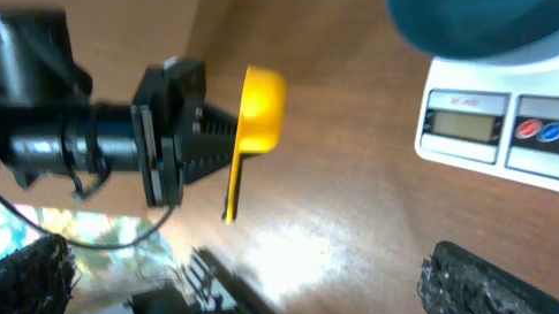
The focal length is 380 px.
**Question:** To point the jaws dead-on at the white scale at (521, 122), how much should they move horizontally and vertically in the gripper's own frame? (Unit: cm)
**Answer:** Right 19.7 centimetres, down 4.4 centimetres.

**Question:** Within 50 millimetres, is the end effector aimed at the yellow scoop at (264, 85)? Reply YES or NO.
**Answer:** YES.

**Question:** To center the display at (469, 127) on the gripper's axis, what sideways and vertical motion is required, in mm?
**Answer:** Right 177 millimetres, down 61 millimetres.

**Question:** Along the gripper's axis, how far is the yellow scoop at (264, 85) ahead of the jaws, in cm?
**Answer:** 18.5 centimetres.

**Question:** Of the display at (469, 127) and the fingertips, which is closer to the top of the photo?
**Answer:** The display at (469, 127).

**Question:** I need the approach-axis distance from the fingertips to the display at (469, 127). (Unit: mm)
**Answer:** 205 millimetres.

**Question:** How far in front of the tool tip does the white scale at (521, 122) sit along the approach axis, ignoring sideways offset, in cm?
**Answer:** 17.8 centimetres.

